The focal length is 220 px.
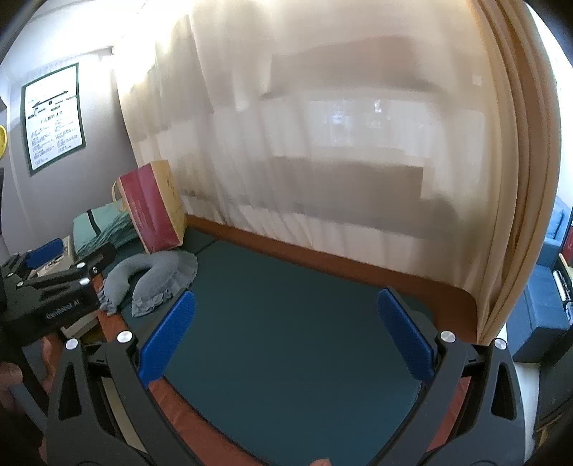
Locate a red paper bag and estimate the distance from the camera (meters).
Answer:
(150, 212), 0.704 meters

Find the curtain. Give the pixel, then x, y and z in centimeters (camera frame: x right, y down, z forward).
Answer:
(322, 143), at (9.5, -22.5, 53.0)

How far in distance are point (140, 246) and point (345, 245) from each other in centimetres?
90.8

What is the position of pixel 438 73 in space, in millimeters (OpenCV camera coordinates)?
(312, -323, 279)

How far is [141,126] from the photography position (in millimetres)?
1001

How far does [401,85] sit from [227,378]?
708 mm

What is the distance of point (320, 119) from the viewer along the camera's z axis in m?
0.49

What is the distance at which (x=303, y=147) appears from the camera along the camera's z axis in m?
0.57

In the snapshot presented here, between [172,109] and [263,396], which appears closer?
[263,396]

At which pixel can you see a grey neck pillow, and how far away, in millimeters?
(150,280), 597 millimeters

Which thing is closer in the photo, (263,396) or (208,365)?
(263,396)

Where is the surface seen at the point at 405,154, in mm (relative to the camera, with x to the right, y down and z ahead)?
(271, -176, 427)

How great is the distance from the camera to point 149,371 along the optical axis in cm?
5.8

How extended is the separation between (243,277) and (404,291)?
18.38 inches

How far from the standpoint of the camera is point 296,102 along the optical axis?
19.73 inches

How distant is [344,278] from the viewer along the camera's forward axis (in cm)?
61.0

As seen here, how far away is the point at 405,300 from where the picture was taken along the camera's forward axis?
19.20 inches

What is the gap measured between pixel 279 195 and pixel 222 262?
0.30 metres

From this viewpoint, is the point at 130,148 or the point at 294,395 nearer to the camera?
the point at 294,395

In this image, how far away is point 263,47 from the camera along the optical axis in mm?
446
